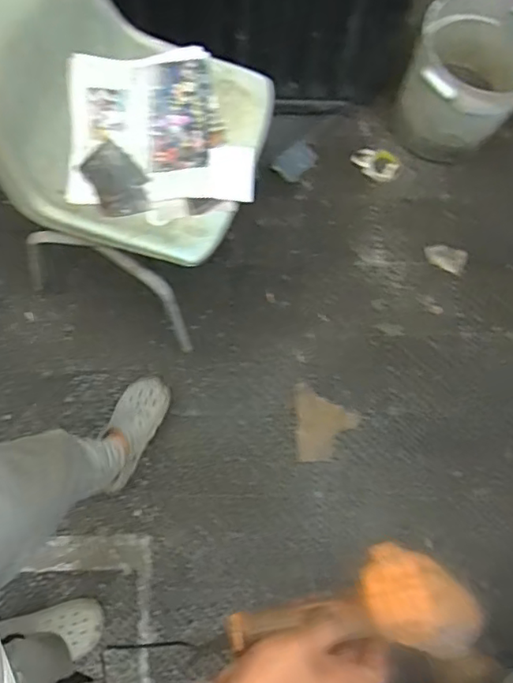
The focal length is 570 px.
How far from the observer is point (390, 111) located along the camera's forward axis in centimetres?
170.4

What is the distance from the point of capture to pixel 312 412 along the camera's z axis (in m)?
1.410

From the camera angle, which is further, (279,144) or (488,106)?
(279,144)

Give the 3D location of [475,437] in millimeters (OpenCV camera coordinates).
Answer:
(531, 236, 1425)

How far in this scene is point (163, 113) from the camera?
116.1 centimetres

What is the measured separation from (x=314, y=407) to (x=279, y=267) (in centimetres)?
38.1

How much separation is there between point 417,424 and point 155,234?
79.7cm

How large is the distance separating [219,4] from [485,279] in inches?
38.04

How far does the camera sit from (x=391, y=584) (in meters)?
0.447

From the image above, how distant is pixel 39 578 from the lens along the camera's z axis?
1.229 metres

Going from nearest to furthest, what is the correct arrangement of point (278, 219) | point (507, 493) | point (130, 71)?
point (130, 71), point (507, 493), point (278, 219)

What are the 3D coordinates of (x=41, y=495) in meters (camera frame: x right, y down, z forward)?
(-0.304, 0.219, 0.774)

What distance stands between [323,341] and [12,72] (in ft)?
2.980

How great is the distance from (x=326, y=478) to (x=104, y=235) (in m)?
0.764

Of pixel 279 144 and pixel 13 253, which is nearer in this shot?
pixel 13 253

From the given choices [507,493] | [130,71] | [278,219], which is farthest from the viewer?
[278,219]

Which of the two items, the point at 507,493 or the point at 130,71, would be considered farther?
the point at 507,493

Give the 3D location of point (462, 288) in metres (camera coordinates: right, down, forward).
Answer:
(0.529, -0.135, 1.525)

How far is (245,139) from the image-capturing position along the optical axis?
45.70 inches

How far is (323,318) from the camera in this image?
149.8cm

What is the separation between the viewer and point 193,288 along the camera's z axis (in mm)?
1473

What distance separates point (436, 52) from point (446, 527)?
1.183m

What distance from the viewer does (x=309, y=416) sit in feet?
4.613
